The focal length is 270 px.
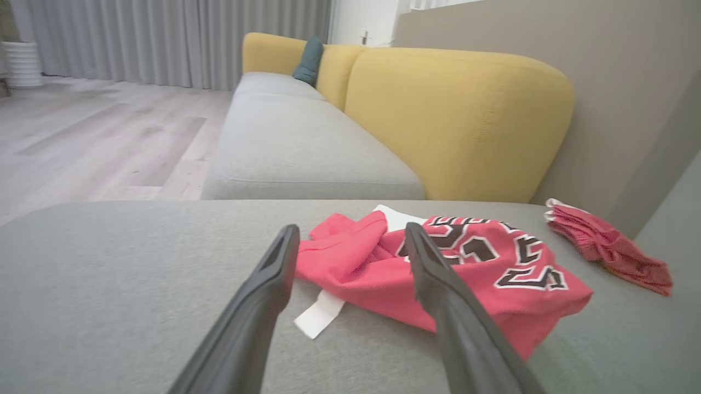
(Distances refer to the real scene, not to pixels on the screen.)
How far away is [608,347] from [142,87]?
12.337 ft

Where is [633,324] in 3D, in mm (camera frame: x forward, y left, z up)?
(315, -355, -144)

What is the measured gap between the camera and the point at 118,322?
21.7 centimetres

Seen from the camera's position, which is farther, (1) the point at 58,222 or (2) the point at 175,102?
(2) the point at 175,102

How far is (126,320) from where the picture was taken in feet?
0.721

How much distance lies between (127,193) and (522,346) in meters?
1.323

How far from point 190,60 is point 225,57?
38.6 cm

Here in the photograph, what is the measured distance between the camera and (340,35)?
273.6 centimetres

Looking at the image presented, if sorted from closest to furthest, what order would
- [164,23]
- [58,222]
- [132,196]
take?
1. [58,222]
2. [132,196]
3. [164,23]

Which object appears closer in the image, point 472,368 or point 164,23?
point 472,368

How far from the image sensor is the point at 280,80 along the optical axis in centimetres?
201.6

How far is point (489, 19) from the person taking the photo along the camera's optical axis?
38.67 inches

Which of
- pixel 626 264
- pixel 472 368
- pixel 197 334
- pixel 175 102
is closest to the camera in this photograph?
pixel 472 368

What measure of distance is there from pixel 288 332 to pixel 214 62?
146.60 inches

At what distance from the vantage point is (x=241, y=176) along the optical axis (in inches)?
23.04

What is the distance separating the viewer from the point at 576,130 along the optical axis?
0.709 metres

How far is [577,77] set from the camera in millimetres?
703

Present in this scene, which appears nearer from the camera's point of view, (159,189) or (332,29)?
(159,189)

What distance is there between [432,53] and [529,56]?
307 mm

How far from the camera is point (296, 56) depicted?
7.921 feet

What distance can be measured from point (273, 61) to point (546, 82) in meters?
2.412

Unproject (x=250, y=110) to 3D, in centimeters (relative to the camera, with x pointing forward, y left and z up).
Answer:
(100.7, 38.1, 37.5)

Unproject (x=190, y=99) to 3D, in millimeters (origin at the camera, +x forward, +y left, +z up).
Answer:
(2589, 1574, 1082)
